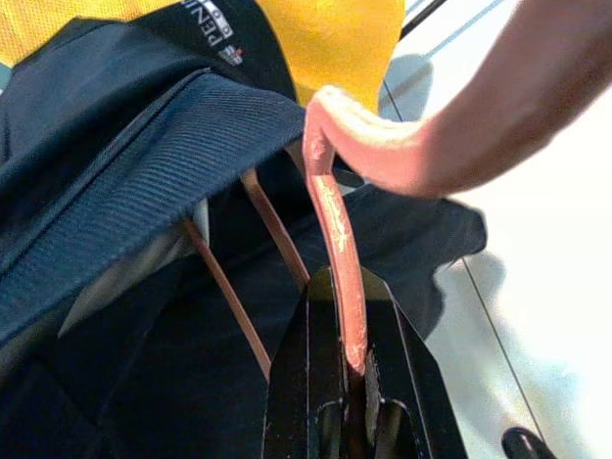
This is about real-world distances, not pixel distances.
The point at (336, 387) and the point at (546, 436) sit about 71.7 centimetres from each other.
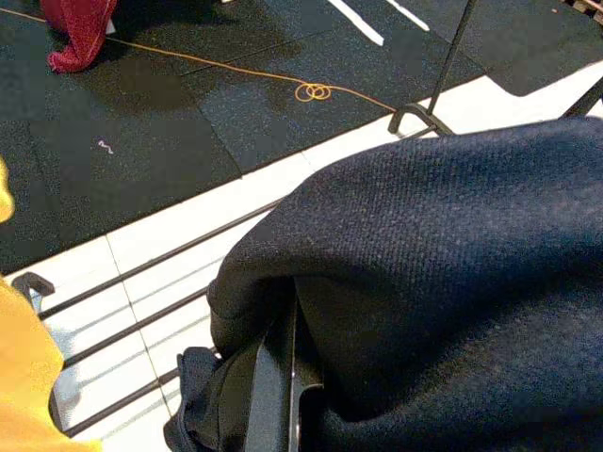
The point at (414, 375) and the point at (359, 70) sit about 128.6 centimetres from each other.
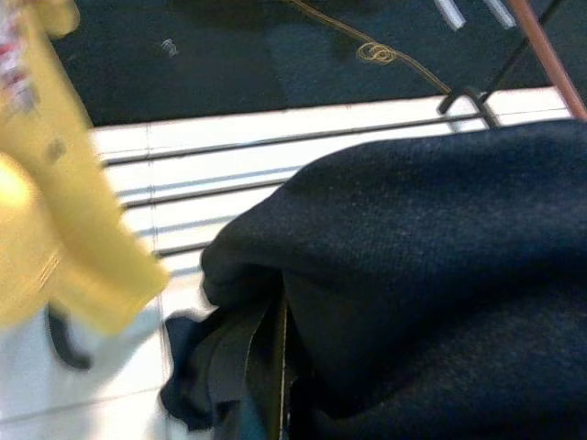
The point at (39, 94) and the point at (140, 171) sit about 55.8 centimetres from each other.
